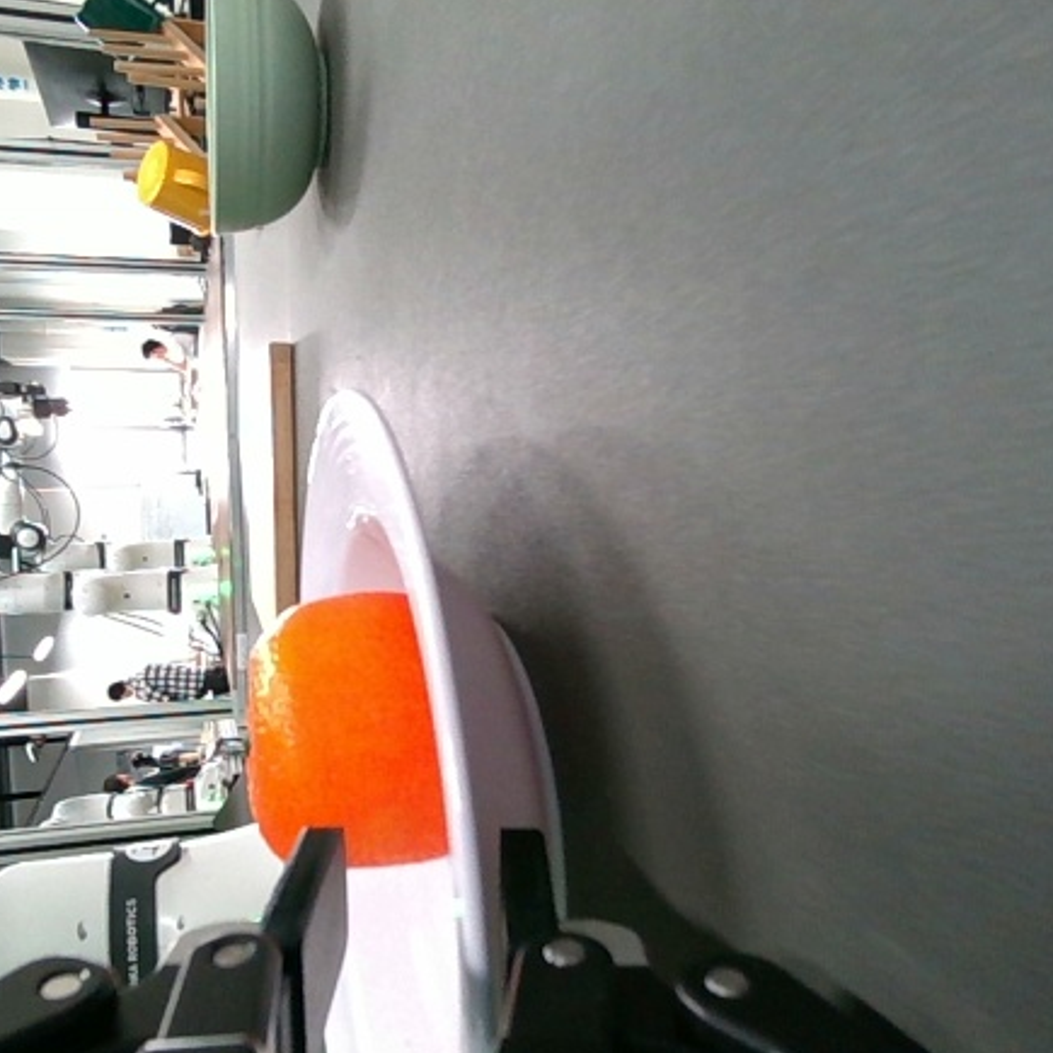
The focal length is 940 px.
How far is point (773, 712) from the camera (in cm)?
12.1
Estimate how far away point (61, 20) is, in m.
1.28
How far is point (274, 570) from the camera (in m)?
0.68
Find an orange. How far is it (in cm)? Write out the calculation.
Location: (342, 744)
Edges: (320, 600), (355, 864)
Size in pixels = √((355 − 320)² + (864 − 600)²) = 266 px
Actual size ≈ 5.8 cm
Depth = focal length × actual size / size in pixels = 940 × 5.8 / 266 = 20.5 cm
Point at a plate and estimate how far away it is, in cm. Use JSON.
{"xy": [417, 1000], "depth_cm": 25.2}
